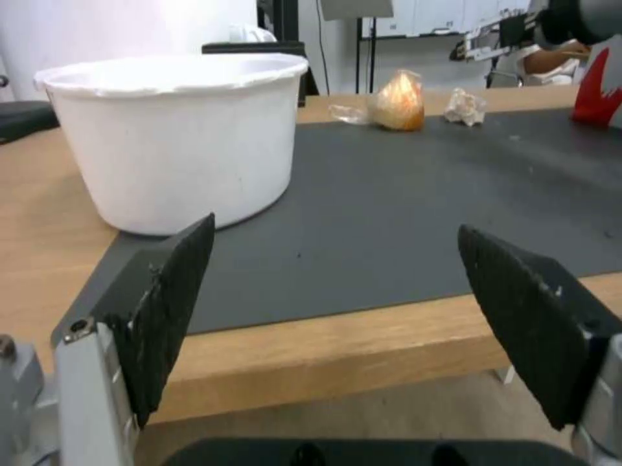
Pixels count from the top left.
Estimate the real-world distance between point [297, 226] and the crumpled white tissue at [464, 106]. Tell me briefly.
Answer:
That's roughly 39.3 centimeters.
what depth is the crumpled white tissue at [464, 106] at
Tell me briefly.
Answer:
It's about 51.1 centimeters away.
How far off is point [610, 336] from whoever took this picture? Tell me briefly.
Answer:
Its depth is about 6.8 centimeters.
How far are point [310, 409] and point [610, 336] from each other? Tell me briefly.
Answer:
Looks like 110.1 centimeters.
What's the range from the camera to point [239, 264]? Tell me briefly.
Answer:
I'd say 22.5 centimeters.
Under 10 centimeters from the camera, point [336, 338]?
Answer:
nope
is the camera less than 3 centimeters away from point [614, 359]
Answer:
nope
